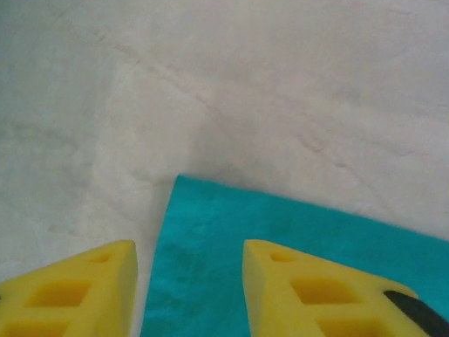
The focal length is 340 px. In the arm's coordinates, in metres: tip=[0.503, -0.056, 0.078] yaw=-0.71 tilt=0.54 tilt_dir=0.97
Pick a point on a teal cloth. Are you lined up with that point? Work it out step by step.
Teal cloth: at (196, 293)
Spot straight below the gripper: (197, 222)
Gap right in the picture ~ -0.001 m
Gap up in the picture ~ -0.030 m
Picture right, in the arm's axes = (cos(yaw), sin(yaw)) = (cos(-0.71), sin(-0.71)) = (0.758, -0.652)
Picture up, in the arm's axes = (-sin(yaw), cos(yaw)) = (0.652, 0.758)
Move = gap right * picture right + gap up * picture up = -0.001 * (0.758, -0.652) + (-0.030) * (0.652, 0.758) = (-0.020, -0.022) m
Target = tip + move = (0.503, -0.056) + (-0.020, -0.022) = (0.483, -0.078) m
Distance to move = sqrt((-0.020)**2 + (-0.022)**2) = 0.030 m
Lined up (within 0.02 m)? 0.030 >= 0.02, so no
